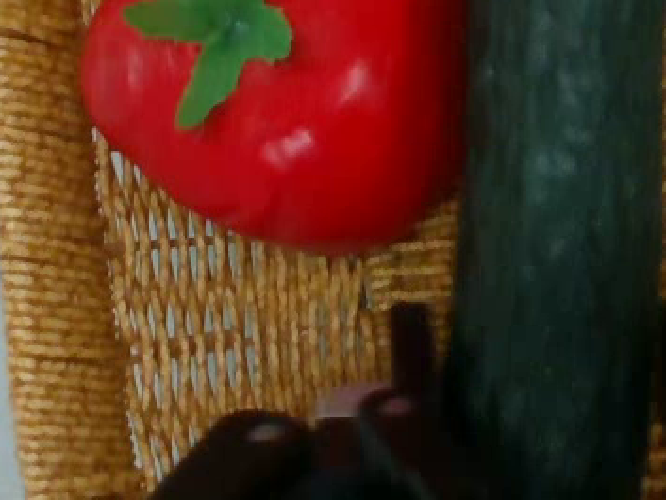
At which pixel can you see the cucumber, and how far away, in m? (566, 140), 0.164 m
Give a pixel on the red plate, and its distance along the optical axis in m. I can't see the red plate here.
